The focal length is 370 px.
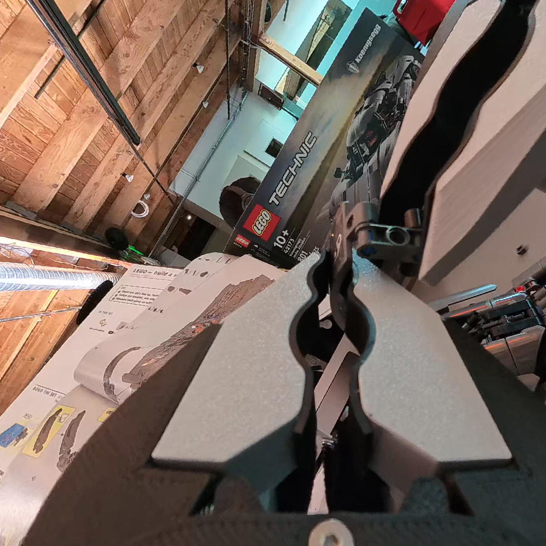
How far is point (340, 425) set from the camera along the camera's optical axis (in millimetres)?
508

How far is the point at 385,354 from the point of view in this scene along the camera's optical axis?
8.1 centimetres

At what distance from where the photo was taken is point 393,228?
10.3 centimetres

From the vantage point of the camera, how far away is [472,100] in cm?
11.9

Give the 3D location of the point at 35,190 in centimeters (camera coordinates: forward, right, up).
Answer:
(445.2, -242.3, 86.8)

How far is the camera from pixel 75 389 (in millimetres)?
448

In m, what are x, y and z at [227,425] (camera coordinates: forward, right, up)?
(0.070, -0.008, -0.029)

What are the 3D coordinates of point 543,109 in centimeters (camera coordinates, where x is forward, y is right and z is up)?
(7.7, 6.4, 3.8)

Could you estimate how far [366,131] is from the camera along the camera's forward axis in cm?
54.3

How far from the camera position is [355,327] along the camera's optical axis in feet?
0.329

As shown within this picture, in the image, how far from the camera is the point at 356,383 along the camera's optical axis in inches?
2.94

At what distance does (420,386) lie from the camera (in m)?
0.072

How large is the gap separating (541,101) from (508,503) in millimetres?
85
